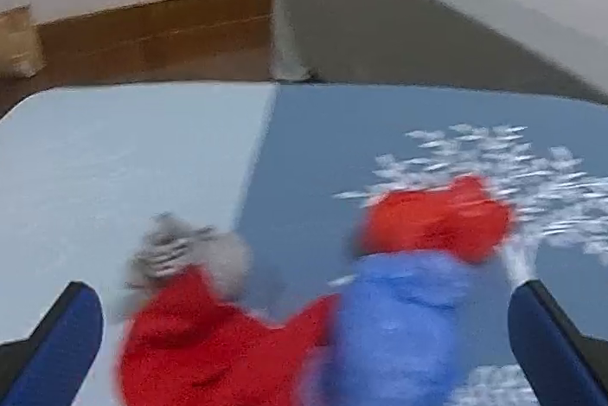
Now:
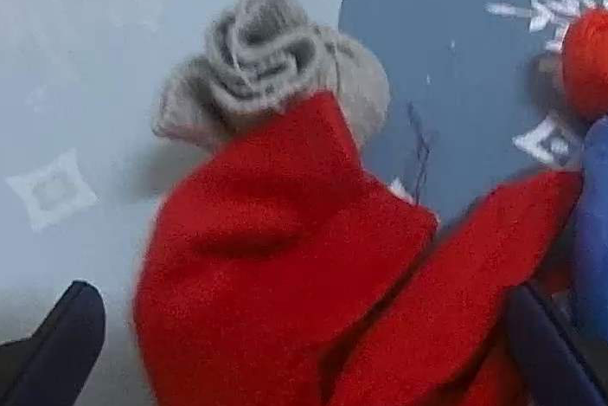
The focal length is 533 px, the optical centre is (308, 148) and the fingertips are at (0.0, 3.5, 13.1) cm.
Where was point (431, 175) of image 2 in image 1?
[278, 303]
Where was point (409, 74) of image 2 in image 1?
[276, 245]
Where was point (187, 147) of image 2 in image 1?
[144, 293]
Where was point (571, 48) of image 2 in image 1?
[369, 220]
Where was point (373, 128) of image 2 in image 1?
[237, 280]
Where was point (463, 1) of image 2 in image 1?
[320, 191]
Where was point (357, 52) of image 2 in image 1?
[229, 239]
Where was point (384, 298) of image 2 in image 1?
[238, 359]
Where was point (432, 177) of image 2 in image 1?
[278, 304]
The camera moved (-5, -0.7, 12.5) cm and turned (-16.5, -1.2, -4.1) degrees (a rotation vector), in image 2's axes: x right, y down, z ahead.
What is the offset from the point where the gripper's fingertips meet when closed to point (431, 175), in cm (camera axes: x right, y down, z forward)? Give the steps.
Match in image 1: (278, 303)
Lens distortion: small
Corrected for the turn = (278, 303) rotated by (16.5, 1.2, 4.1) degrees = (285, 143)
Disparity in x = 285 - 431 = -146 px
Pixels from centre = 285 - 308 = -23 px
Depth = (focal length * move right - pixels from centre * move ahead) / disparity = (533 * (-5) - (-23) * 12.5) / (-146) = (-2665 - (-287.5)) / (-146) = -2377.5 / (-146) = 16.3 cm
Right of the camera = (x - centre x) * depth / focal length = (431 - 308) * 16.3 / 533 = 3.8 cm
Down from the camera = (y - centre y) * depth / focal length = (175 - 148) * 16.3 / 533 = 0.8 cm
Offset = (right, down, depth) - fingertips = (3.8, 0.8, 16.3) - (0.0, 3.5, 13.1) = (3.8, -2.7, 3.2) cm
Between the fingers? no
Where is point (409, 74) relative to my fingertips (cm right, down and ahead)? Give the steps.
Match in image 1: (276, 245)
Lens distortion: small
Corrected for the turn = (276, 245) rotated by (16.5, 1.2, 4.1) degrees = (286, 88)
Disparity in x = 286 - 409 = -123 px
Pixels from centre = 286 - 308 = -22 px
Depth = (focal length * move right - pixels from centre * move ahead) / disparity = (533 * (-5) - (-22) * 12.5) / (-123) = (-2665 - (-275)) / (-123) = -2390 / (-123) = 19.4 cm
Right of the camera = (x - centre x) * depth / focal length = (409 - 308) * 19.4 / 533 = 3.7 cm
Down from the camera = (y - centre y) * depth / focal length = (74 - 148) * 19.4 / 533 = -2.7 cm
Offset = (right, down, depth) - fingertips = (3.7, -2.7, 19.4) - (0.0, 3.5, 13.1) = (3.7, -6.2, 6.3) cm
Between the fingers? no
